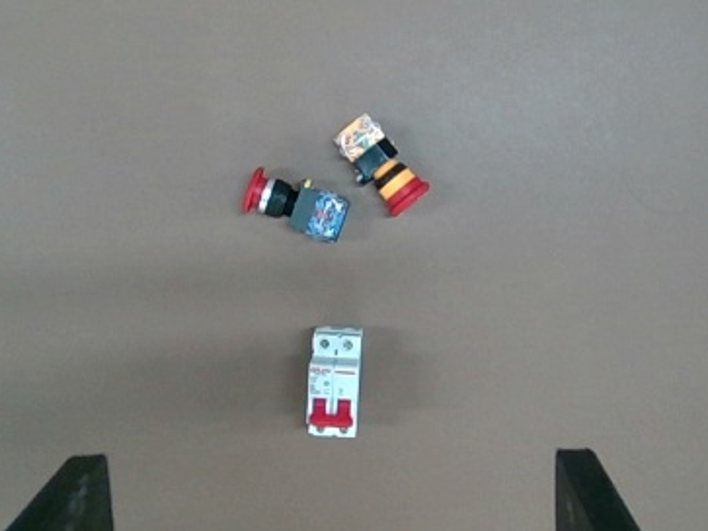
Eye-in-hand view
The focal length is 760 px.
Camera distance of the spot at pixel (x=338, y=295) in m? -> 0.608 m
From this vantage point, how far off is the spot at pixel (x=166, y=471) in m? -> 0.633 m
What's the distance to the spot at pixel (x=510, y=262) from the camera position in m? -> 0.599 m
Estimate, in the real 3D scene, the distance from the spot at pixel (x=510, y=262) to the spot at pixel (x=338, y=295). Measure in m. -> 0.139 m
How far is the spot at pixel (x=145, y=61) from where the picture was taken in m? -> 0.589 m
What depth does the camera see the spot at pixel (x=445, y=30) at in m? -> 0.576 m
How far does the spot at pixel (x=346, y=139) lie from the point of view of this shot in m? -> 0.567 m
